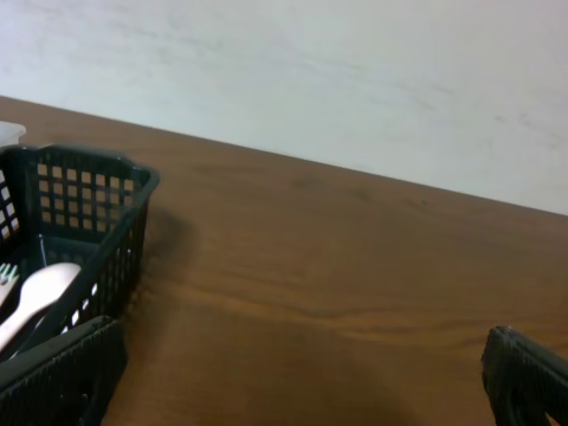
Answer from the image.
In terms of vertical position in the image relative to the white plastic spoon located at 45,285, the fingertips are further down.
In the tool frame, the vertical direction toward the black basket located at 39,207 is down.
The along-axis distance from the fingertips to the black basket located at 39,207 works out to 0.230 meters.
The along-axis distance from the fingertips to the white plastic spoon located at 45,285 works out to 0.163 meters.
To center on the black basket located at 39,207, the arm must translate left.
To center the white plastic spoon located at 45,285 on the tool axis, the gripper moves 0.192 meters left and 0.098 meters down.
